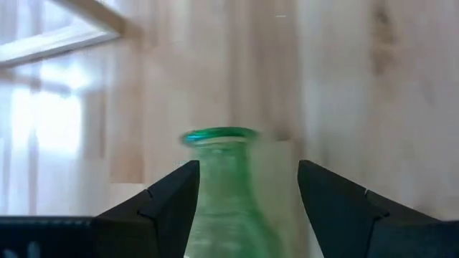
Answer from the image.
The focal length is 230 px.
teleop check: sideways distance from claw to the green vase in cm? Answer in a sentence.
That's 1.0 cm left.
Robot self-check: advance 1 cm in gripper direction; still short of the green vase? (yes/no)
yes
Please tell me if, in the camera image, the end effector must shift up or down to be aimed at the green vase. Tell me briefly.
Down, in its own frame.
